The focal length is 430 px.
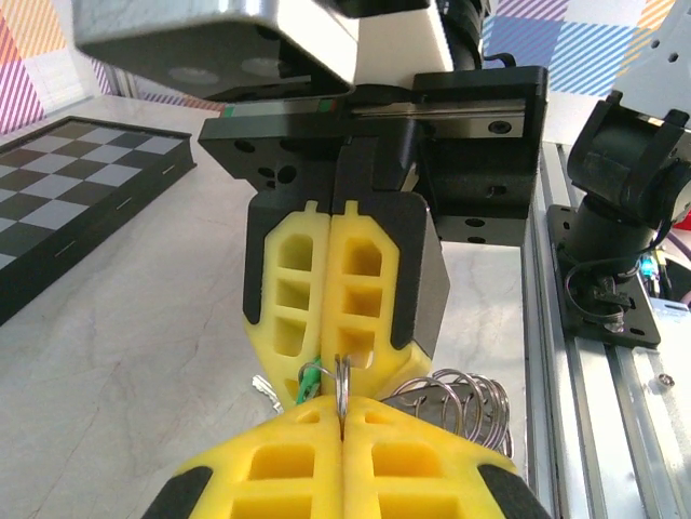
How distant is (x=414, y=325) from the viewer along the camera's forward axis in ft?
0.345

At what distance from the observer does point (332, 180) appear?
0.117 metres

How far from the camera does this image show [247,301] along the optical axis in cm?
12.3

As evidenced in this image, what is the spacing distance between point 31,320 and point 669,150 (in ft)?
1.586

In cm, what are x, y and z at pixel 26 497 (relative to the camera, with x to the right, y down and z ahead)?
(-17.0, 12.9, 22.9)

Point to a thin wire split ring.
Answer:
(342, 381)

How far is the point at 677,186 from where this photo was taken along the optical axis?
29.7 centimetres

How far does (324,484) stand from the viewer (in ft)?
0.197

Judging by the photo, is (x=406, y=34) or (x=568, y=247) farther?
(x=568, y=247)

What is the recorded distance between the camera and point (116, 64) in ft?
0.249

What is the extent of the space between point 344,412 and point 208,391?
0.755 ft

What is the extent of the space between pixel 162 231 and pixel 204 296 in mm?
113

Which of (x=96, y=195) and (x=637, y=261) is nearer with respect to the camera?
(x=637, y=261)

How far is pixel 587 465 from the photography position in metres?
0.255

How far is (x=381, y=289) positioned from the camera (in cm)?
10.8

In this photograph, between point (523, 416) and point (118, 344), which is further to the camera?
point (118, 344)

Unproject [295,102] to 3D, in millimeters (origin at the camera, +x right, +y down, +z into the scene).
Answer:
(-13, -47, 126)

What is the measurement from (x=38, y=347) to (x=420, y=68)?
333 millimetres
